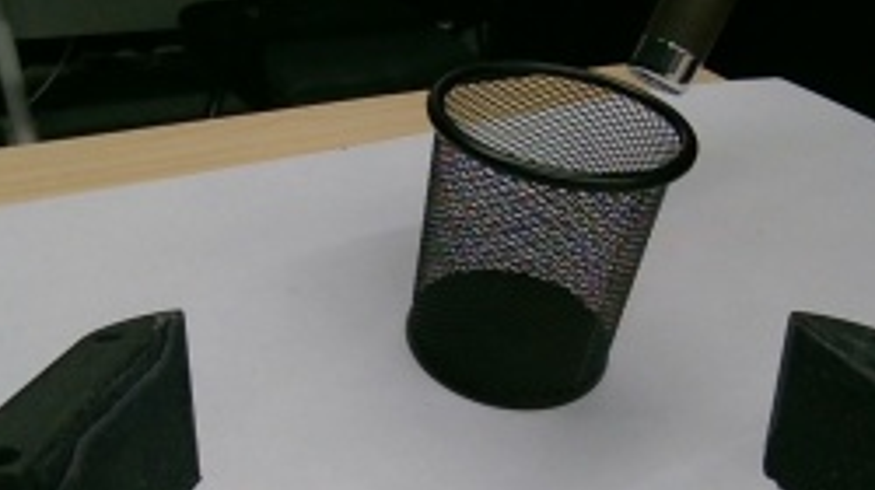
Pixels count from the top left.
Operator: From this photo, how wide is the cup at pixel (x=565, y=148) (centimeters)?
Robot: 7.5 centimeters
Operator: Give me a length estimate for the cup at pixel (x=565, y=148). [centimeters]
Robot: 12.8 centimeters
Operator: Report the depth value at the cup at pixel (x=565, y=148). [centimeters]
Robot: 29.3 centimeters
